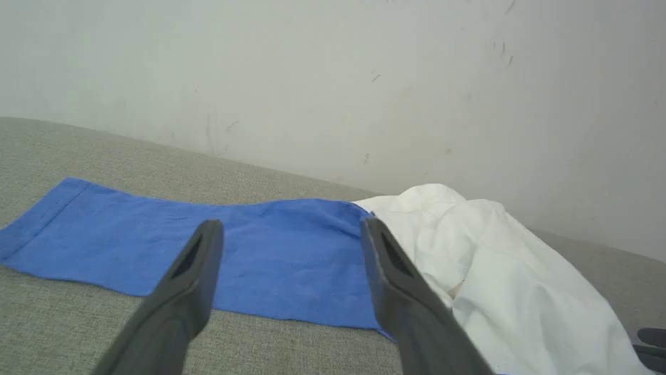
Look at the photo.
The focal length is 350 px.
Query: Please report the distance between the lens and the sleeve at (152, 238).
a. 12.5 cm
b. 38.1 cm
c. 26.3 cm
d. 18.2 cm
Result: c.
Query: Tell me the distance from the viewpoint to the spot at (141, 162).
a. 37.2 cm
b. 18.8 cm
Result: a.
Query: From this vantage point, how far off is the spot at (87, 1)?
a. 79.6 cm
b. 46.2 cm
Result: b.
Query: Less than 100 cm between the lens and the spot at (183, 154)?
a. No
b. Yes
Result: b.
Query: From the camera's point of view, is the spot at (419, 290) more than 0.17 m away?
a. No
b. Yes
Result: a.
